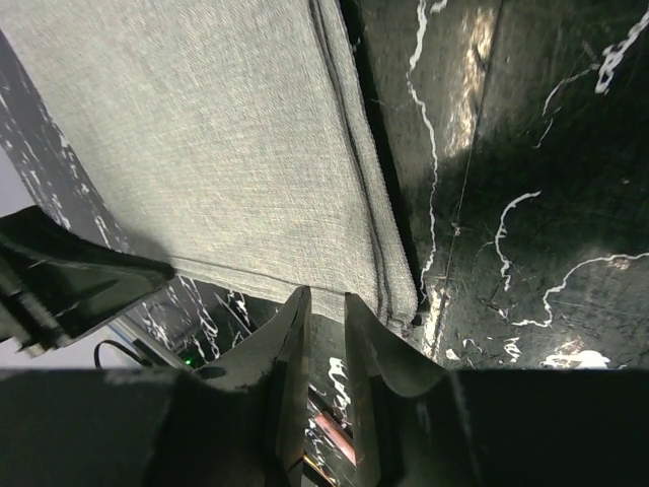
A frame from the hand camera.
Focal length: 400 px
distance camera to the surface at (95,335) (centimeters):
78.1
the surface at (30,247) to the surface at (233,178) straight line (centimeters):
17.5
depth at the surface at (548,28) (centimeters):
9.5
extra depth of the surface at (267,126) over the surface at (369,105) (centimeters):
3.3
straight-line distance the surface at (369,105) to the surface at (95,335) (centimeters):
83.2
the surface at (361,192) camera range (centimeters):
15.1
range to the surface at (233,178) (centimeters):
20.5
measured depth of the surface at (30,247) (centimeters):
27.3
